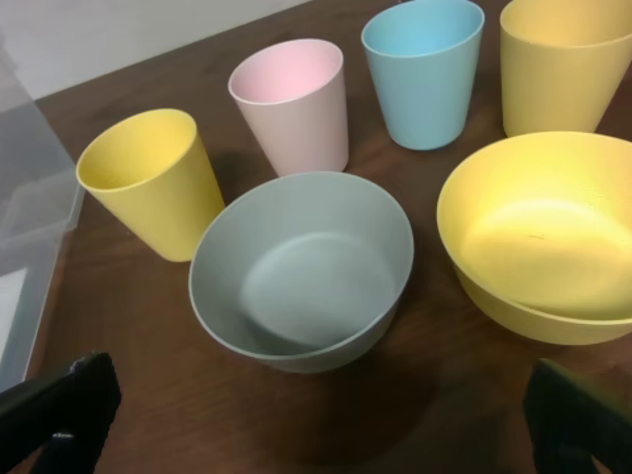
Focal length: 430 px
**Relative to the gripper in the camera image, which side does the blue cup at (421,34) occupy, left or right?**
right

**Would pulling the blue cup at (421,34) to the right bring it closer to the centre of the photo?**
no

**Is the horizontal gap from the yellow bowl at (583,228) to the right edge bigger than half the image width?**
no

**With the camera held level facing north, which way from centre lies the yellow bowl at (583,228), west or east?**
east

